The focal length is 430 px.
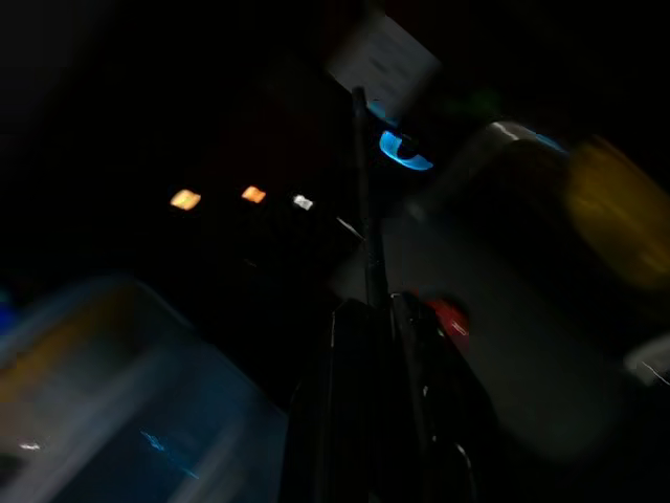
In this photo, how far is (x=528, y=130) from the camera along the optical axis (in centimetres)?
28.1

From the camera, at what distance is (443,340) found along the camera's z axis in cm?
8.1

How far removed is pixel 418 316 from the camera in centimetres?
8.8

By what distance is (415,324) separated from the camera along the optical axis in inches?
3.35

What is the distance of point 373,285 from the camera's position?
4.41 inches

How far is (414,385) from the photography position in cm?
7.1

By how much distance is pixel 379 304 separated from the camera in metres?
0.102

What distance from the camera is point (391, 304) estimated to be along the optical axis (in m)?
0.098

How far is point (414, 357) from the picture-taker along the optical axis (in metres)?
0.076
